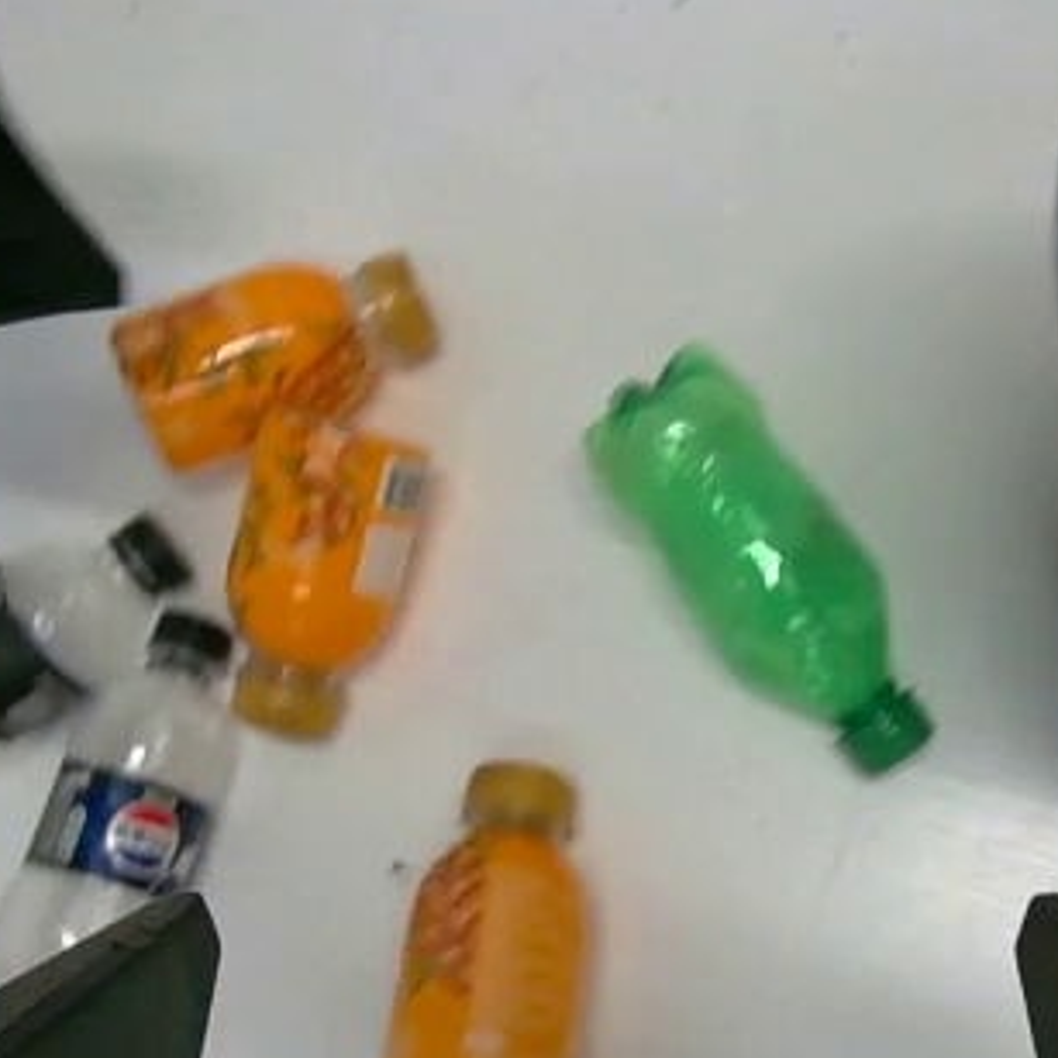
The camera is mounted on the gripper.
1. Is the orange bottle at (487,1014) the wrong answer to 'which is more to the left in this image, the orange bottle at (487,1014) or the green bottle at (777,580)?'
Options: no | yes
no
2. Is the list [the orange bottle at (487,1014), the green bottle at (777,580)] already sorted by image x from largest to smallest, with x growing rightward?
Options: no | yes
no
